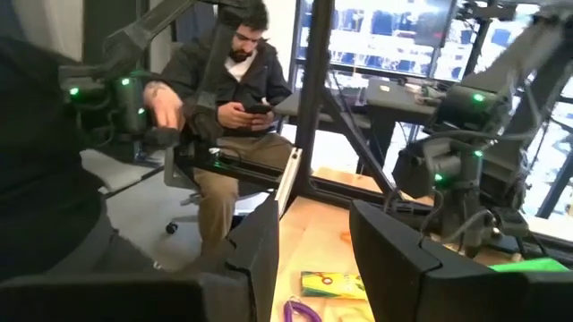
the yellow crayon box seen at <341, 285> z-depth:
0.392 m
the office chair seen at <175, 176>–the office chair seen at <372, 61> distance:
2.721 m
